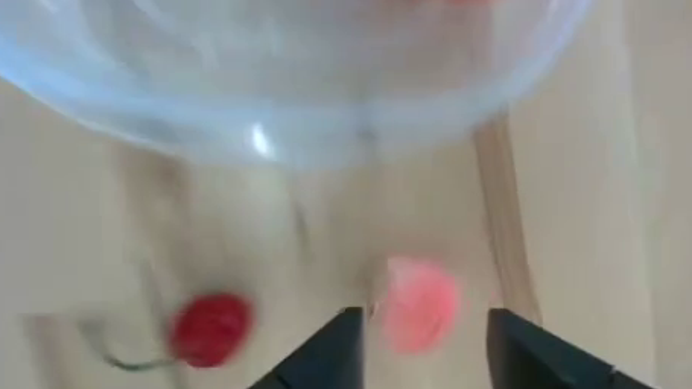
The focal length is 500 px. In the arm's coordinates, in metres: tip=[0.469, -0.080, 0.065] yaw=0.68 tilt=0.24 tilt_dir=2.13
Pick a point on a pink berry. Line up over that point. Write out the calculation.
Pink berry: pixel (417, 303)
Where the gripper would land: (416, 276)
Gap right in the picture ≈ 0.001 m
Gap up in the picture ≈ -0.010 m
Picture right, in the arm's axes = (cos(yaw), sin(yaw)) = (cos(0.68), sin(0.68)) = (0.778, 0.629)
Picture up, in the arm's axes = (-sin(yaw), cos(yaw)) = (-0.629, 0.778)
Move = gap right · picture right + gap up · picture up = 0.001 · (0.778, 0.629) + (-0.010) · (-0.629, 0.778) = (0.007, -0.007) m
Goal = tip + move = (0.469, -0.080) + (0.007, -0.007) = (0.476, -0.087) m
Distance to move = √(0.007² + (-0.007)²) = 0.010 m
Lined up to begin with (within 0.02 m)? 0.010 < 0.02, so yes
